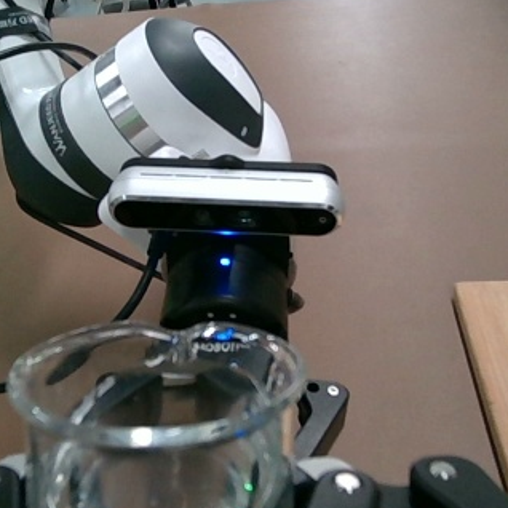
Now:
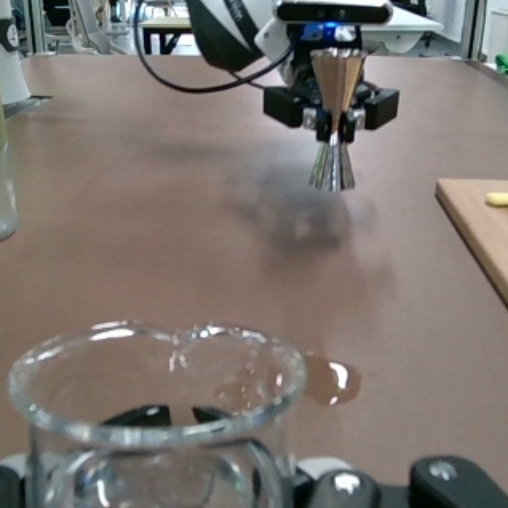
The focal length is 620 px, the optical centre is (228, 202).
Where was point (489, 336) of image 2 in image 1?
out of view
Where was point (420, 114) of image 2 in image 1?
[443, 106]
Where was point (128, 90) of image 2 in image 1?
hidden
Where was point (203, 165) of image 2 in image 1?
hidden
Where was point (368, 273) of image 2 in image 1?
out of view
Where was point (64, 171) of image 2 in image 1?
[3, 279]
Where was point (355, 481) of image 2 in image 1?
on the gripper
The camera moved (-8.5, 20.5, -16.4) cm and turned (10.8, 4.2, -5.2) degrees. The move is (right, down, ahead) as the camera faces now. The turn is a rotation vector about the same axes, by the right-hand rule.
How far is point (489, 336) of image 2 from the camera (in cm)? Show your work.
In image 1: out of view, so can't triangulate
Estimated depth ≈ 41.4 cm
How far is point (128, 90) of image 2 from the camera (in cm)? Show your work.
In image 1: hidden, so can't triangulate
Estimated depth ≈ 122.5 cm
